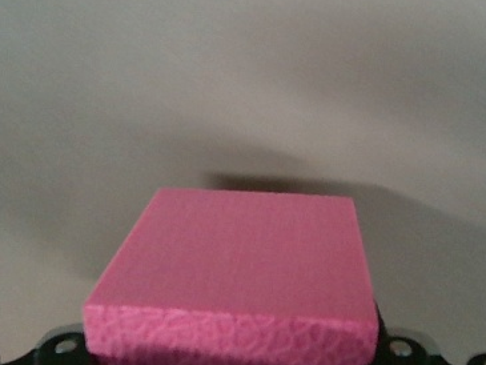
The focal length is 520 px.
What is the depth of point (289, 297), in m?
0.103
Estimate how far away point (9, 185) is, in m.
0.196
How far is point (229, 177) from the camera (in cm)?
18.5
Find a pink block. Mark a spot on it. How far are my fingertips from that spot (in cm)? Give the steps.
Where the fingertips would meet: at (248, 314), depth ≈ 16.4 cm
Pink block: at (231, 316), depth ≈ 9.8 cm
Ahead = object depth - fingertip depth = 9.8 - 16.4 = -6.6 cm
Right of the fingertips ≈ 0.1 cm
Down from the fingertips ≈ -2.5 cm
Straight-line distance = sqrt(ahead^2 + right^2 + down^2) = sqrt((-6.6)^2 + 0.1^2 + (-2.5)^2) = 7.1 cm
